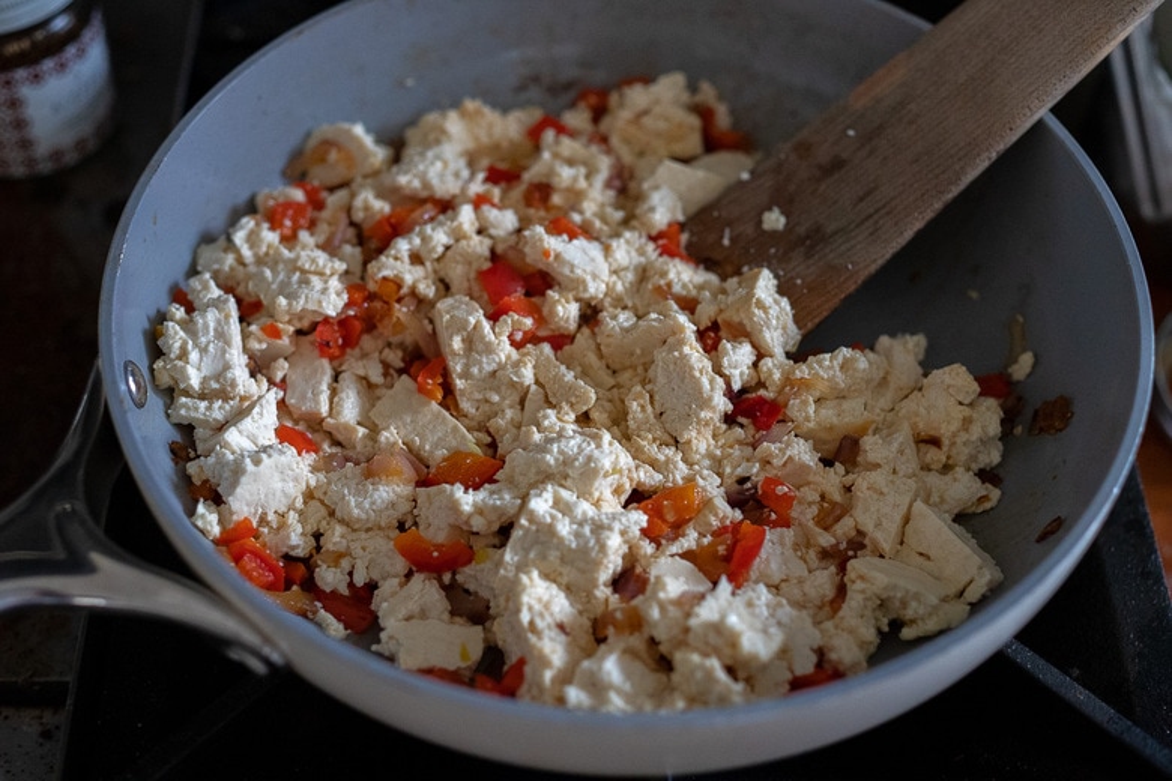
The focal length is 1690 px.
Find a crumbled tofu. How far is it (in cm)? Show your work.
Location: (568, 416)
Edges: (190, 278), (995, 578)
Size in the image = sqrt((995 - 190)**2 + (578 - 278)**2) = 859 px
Actual size ~ 21.7 cm
Depth = focal length * actual size / size in the image = 1690 * 21.7 / 859 = 42.7 cm
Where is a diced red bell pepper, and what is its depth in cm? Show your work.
Location: (463, 470)
Edges: (419, 481), (504, 464)
Size in the image = sqrt((504 - 419)**2 + (481 - 464)**2) = 87 px
Actual size ~ 2.1 cm
Depth = focal length * actual size / size in the image = 1690 * 2.1 / 87 = 40.8 cm
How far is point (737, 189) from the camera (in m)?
0.475
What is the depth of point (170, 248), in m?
0.438
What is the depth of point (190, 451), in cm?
41.8
